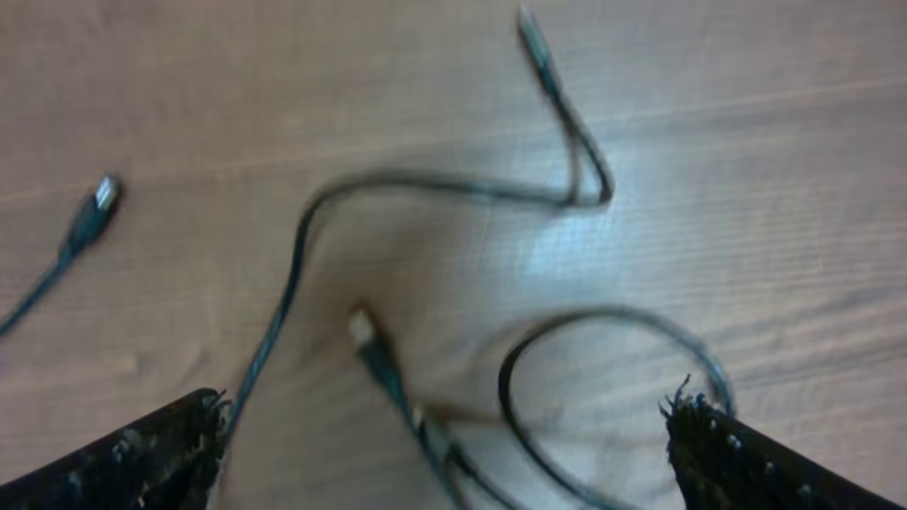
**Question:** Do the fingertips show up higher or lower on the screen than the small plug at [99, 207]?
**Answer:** lower

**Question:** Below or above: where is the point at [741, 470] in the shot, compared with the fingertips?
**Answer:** below

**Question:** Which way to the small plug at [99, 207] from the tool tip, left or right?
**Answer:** left

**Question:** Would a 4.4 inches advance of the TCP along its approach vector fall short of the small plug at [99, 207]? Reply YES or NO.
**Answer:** YES

